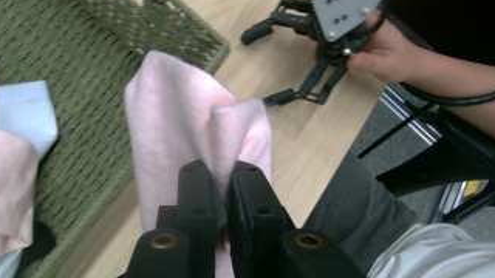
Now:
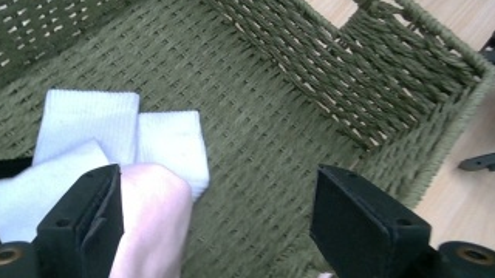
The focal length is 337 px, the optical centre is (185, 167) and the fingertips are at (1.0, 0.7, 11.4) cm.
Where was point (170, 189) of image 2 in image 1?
[11, 147]
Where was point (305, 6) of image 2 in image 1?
out of view
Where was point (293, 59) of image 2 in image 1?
[122, 29]
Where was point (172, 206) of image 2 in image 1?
[14, 159]
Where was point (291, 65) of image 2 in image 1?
[122, 34]
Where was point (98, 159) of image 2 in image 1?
out of view
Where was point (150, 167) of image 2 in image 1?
out of view
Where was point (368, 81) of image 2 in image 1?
[170, 48]
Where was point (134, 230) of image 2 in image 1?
out of view
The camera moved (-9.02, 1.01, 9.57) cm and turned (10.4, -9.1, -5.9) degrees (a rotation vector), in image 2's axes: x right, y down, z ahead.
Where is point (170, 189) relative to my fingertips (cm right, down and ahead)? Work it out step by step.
Same point in image 1: (11, 147)
Lens distortion: small
Corrected for the turn = (11, 147) rotated by (-10.4, 9.1, 5.9) degrees = (74, 194)
Disparity in x = 74 - 170 = -96 px
Pixels from centre = 74 - 185 = -111 px
Depth = (focal length * move right - pixels from centre * move ahead) / disparity = (337 * (-9.02) - (-111) * 9.57) / (-96) = (-3039.74 - (-1062.27)) / (-96) = -1977.47 / (-96) = 20.6 cm
Right of the camera = (x - centre x) * depth / focal length = (170 - 185) * 20.6 / 337 = -0.9 cm
Down from the camera = (y - centre y) * depth / focal length = (189 - 167) * 20.6 / 337 = 1.3 cm
From the fingertips = (right, down, depth) - fingertips = (-0.9, 1.3, 20.6) - (1.0, 0.7, 11.4) = (-1.9, 0.6, 9.2) cm
Between the fingers? no
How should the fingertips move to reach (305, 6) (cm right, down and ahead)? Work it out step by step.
Same point in image 1: out of view, so can't triangulate
Estimated depth ~ 25.3 cm
Right of the camera = (x - centre x) * depth / focal length = (305 - 185) * 25.3 / 337 = 9.0 cm
Down from the camera = (y - centre y) * depth / focal length = (6 - 167) * 25.3 / 337 = -12.1 cm
From the fingertips = (right, down, depth) - fingertips = (9.0, -12.1, 25.3) - (1.0, 0.7, 11.4) = (8.0, -12.8, 13.9) cm
Between the fingers? no
